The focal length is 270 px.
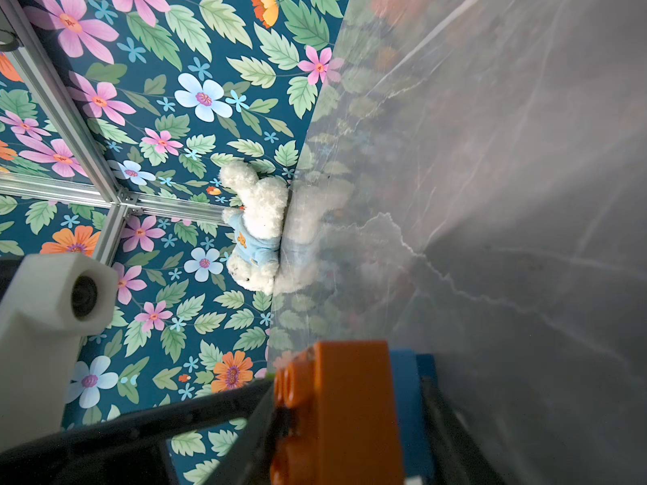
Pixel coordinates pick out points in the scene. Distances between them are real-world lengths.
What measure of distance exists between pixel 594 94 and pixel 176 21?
452 mm

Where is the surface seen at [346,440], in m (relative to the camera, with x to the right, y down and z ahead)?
(0.006, 0.042, 0.062)

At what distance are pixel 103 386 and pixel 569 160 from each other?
0.799 m

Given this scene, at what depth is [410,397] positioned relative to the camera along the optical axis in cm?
8.2

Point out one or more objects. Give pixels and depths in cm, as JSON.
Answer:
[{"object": "orange brick", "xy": [340, 412], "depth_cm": 6.4}]

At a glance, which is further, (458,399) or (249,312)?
(249,312)

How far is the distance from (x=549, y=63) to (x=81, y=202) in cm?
88.4

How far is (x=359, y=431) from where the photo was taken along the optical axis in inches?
2.49

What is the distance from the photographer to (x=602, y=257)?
0.056m

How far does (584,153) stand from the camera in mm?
61

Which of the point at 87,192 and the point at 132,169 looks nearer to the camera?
the point at 132,169

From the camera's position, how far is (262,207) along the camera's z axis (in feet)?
1.802

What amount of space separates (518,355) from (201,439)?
2.282 ft

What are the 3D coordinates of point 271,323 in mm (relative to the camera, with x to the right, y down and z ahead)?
(-100, 153, 565)

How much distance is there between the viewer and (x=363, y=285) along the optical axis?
0.171 meters

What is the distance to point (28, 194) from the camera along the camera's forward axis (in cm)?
67.6

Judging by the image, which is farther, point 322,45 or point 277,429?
point 322,45

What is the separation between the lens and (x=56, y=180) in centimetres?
66.8
